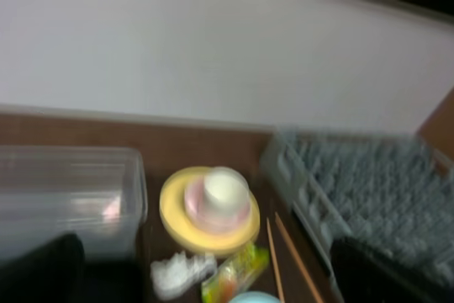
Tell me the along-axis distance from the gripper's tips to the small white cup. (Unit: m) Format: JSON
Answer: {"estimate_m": 0.308}
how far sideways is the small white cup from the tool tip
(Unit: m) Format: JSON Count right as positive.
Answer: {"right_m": 0.032}
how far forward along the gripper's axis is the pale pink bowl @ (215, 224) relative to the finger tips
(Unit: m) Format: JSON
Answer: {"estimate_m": 0.272}
